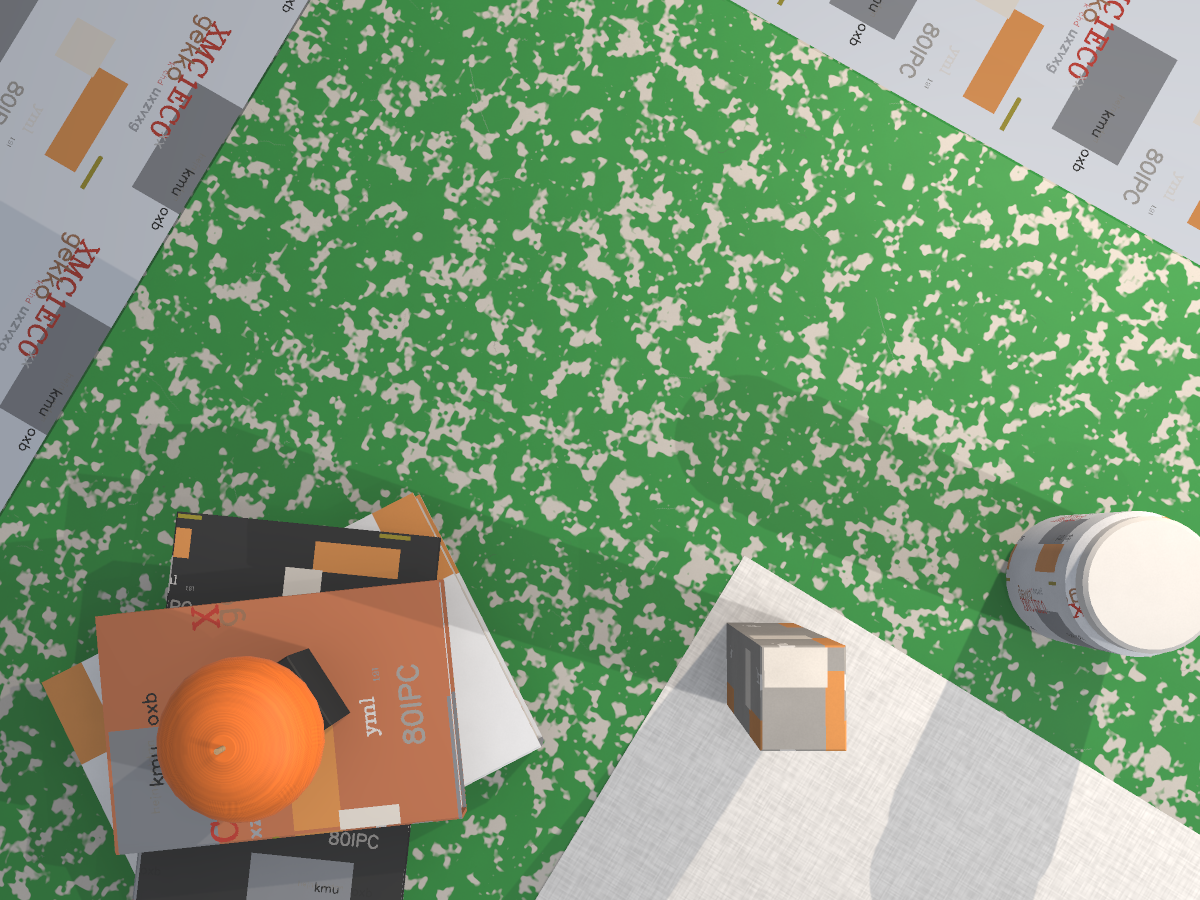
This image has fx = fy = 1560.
the box @ 787,686 or the book @ 364,751 in front: box
sensor-to-point 955,262 distance (cm): 86
distance camera to the jar @ 1109,581 (cm): 71
farther from lens, point 219,180 or point 0,410: point 0,410
point 370,880 to the box @ 787,686 dist (cm): 27
